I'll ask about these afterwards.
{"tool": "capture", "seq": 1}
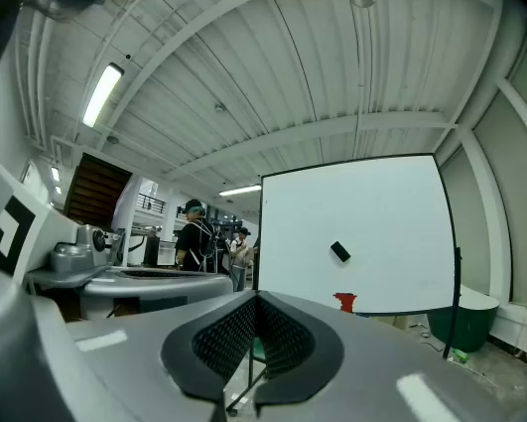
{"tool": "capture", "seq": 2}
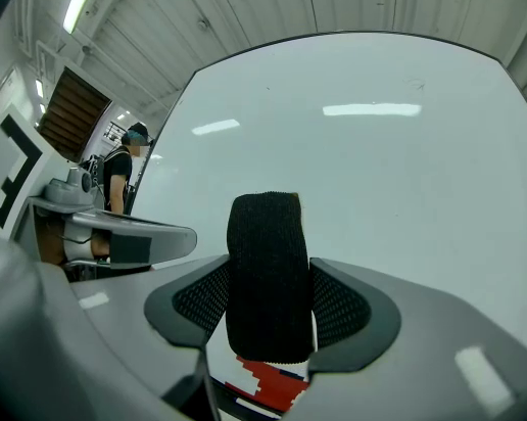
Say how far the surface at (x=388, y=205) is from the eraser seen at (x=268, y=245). 0.6 ft
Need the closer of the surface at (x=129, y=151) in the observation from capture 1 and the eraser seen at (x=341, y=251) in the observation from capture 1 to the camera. the eraser seen at (x=341, y=251) in the observation from capture 1
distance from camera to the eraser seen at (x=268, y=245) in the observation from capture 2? 0.3 ft
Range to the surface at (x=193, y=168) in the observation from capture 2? 1.0 ft
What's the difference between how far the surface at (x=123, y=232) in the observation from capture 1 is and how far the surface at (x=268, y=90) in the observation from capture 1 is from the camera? 3.3 ft
